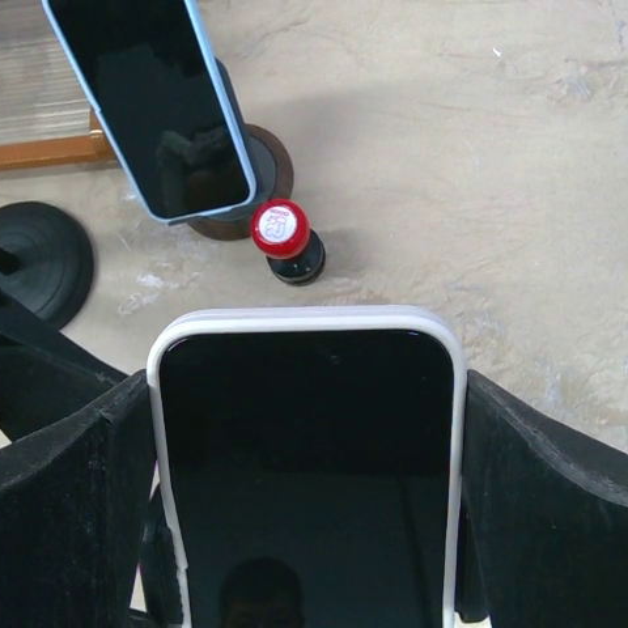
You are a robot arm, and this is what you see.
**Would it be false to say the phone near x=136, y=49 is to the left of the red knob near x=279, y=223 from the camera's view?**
no

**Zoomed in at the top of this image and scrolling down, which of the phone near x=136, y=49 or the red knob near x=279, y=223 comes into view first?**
the phone

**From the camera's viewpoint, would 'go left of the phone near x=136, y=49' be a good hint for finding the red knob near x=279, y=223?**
no

